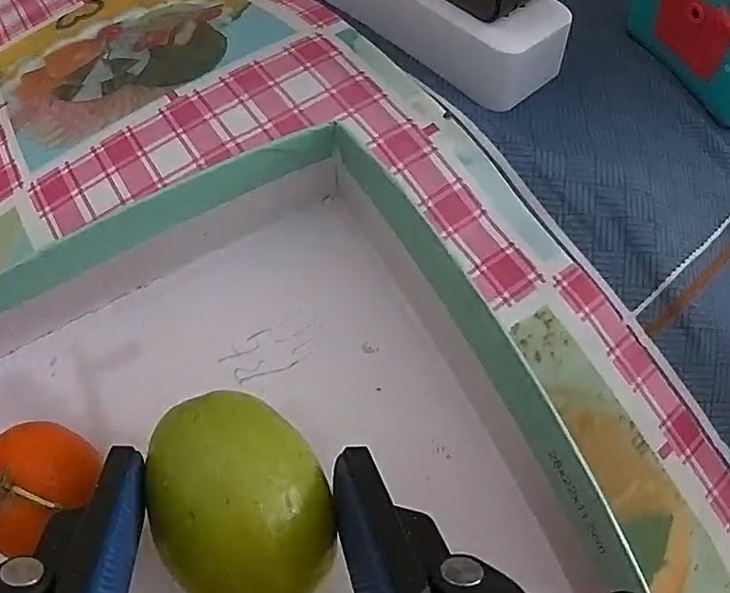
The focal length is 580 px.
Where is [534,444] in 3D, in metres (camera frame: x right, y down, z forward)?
(0.041, 0.034, 0.130)

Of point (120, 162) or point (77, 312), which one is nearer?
point (77, 312)

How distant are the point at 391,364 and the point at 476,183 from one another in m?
0.069

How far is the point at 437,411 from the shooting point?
0.149 m

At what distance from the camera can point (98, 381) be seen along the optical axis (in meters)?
0.149

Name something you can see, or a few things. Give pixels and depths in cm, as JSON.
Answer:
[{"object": "green fruit", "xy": [241, 502], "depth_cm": 10.2}, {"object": "white power strip", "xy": [436, 15], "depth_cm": 19.2}, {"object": "stem", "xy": [8, 486], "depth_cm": 10.5}]

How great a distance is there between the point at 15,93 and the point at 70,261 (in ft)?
0.402

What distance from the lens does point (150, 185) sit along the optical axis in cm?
17.7

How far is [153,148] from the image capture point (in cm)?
18.2

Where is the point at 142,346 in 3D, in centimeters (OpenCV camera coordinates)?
(-6.2, 1.4, 15.4)

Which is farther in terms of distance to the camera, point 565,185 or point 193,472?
point 565,185

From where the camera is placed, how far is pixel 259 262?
0.547ft

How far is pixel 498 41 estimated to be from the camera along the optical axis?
0.185 metres

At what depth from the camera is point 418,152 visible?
0.185 metres

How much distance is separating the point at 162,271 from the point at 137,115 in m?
0.067

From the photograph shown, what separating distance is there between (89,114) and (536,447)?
184 millimetres

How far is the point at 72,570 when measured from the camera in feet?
0.230

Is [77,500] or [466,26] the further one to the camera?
[466,26]
